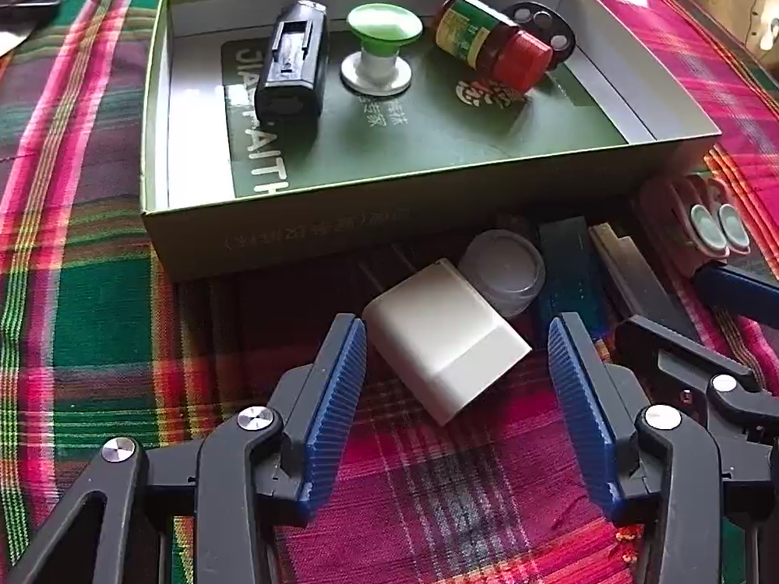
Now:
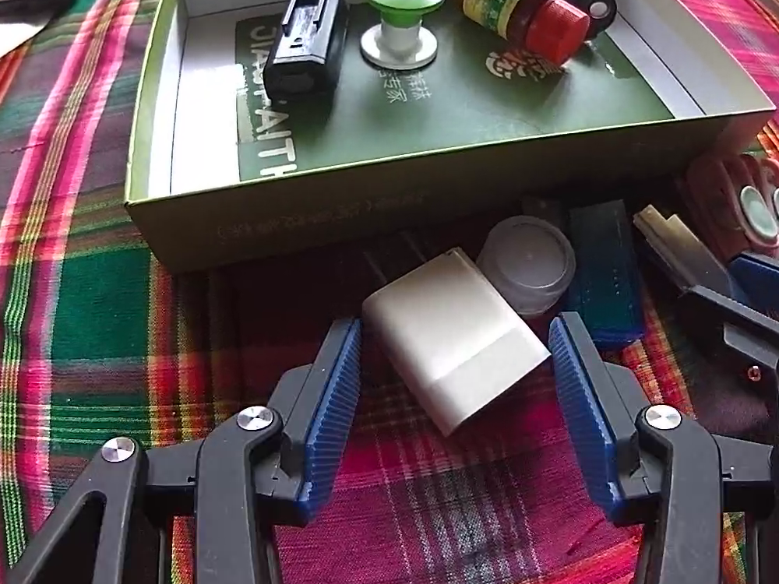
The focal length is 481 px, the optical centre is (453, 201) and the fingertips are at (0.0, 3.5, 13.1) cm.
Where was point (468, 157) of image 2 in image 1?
[448, 178]
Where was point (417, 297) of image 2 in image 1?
[412, 301]
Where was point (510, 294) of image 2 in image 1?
[491, 298]
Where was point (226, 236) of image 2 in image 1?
[233, 246]
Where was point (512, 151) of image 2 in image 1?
[486, 173]
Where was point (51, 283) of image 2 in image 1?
[49, 292]
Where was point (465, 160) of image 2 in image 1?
[446, 180]
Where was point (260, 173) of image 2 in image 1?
[254, 189]
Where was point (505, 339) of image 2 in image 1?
[492, 337]
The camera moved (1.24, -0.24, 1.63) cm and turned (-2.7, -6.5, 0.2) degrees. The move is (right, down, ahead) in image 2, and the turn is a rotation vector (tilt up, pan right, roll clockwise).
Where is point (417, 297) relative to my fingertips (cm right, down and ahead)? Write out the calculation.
In image 1: (412, 301)
Lens distortion: small
Corrected for the turn = (412, 301) rotated by (2.7, 6.5, -0.2) degrees = (467, 277)
Shift in x = 467 - 417 = 50 px
Pixels from centre = 467 - 453 = 14 px
Depth = (focal length * move right - pixels from centre * move ahead) / shift = (481 * 1.24 - 14 * 1.63) / 50 = (596.44 - 22.82) / 50 = 573.62 / 50 = 11.5 cm
Right of the camera = (x - centre x) * depth / focal length = (417 - 453) * 11.5 / 481 = -0.9 cm
Down from the camera = (y - centre y) * depth / focal length = (297 - 201) * 11.5 / 481 = 2.3 cm
Offset = (right, down, depth) - fingertips = (-0.9, 2.3, 11.5) - (0.0, 3.5, 13.1) = (-0.9, -1.2, -1.6) cm
Would the fingertips close on that exact spot? maybe
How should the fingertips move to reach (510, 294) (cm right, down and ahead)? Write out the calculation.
In image 1: (491, 298)
Lens distortion: small
Corrected for the turn = (491, 298) rotated by (2.7, 6.5, -0.2) degrees = (546, 276)
Shift in x = 546 - 510 = 36 px
Pixels from centre = 546 - 453 = 93 px
Depth = (focal length * move right - pixels from centre * move ahead) / shift = (481 * 1.24 - 93 * 1.63) / 36 = (596.44 - 151.59) / 36 = 444.85 / 36 = 12.4 cm
Right of the camera = (x - centre x) * depth / focal length = (510 - 453) * 12.4 / 481 = 1.5 cm
Down from the camera = (y - centre y) * depth / focal length = (294 - 201) * 12.4 / 481 = 2.4 cm
Offset = (right, down, depth) - fingertips = (1.5, 2.4, 12.4) - (0.0, 3.5, 13.1) = (1.5, -1.1, -0.7) cm
Would the fingertips close on that exact spot? maybe
